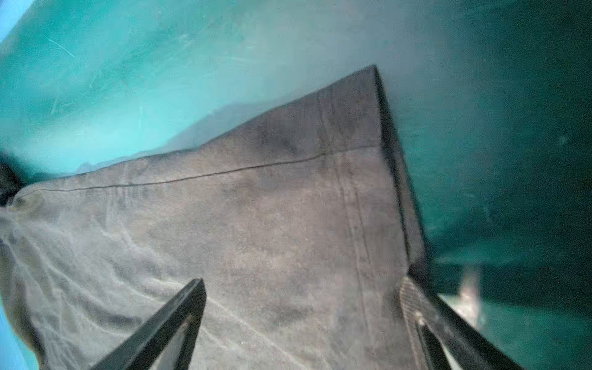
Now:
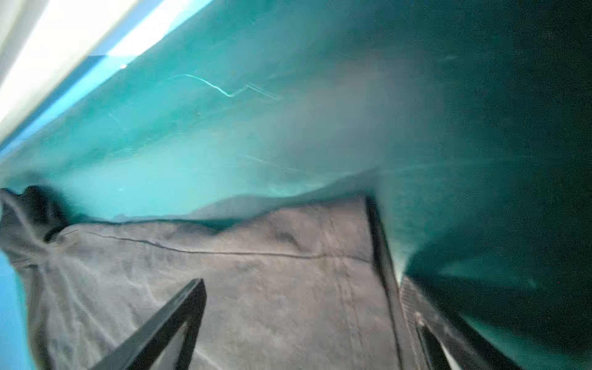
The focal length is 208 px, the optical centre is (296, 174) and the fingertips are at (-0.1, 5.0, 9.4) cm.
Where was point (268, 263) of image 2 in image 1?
[258, 178]
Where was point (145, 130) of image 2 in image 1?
[97, 51]
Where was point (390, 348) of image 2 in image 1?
[398, 245]
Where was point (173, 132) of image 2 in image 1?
[132, 46]
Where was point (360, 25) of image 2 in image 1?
out of view
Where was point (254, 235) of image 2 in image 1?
[240, 143]
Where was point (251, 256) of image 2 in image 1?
[239, 173]
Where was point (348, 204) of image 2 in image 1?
[353, 83]
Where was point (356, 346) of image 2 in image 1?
[360, 250]
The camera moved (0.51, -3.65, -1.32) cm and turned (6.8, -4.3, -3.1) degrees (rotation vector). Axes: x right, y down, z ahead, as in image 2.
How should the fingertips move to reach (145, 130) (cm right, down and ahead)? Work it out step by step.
Same point in image 1: (97, 51)
Lens distortion: small
Without the rotation = (97, 51) rotated by (-6.8, 4.3, 3.1) degrees = (141, 80)
Disparity in y = 80 - 130 = -50 px
Pixels from centre = 80 - 174 = -94 px
Depth = (focal length × move down - pixels from centre × move ahead) / disparity = (208 × (-3.65) - (-94) × (-1.32)) / (-50) = (-759.2 - 124.08) / (-50) = -883.28 / (-50) = 17.7 cm
Right of the camera ≈ -12.9 cm
Down from the camera ≈ -3.6 cm
From the fingertips = (right, down, depth) - fingertips = (-12.9, -3.6, 17.7) - (-0.1, 5.0, 9.4) = (-12.8, -8.6, 8.3) cm
Would the fingertips close on that exact spot? no
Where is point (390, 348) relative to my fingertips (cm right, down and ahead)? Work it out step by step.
Same point in image 1: (398, 245)
Lens distortion: small, but non-square pixels can throw off triangulation
Depth by eye ≈ 10.2 cm
Right of the camera ≈ 4.6 cm
Down from the camera ≈ 8.0 cm
From the fingertips = (right, down, depth) - fingertips = (4.6, 8.0, 10.2) - (-0.1, 5.0, 9.4) = (4.7, 3.0, 0.8) cm
Would the fingertips close on that exact spot? no
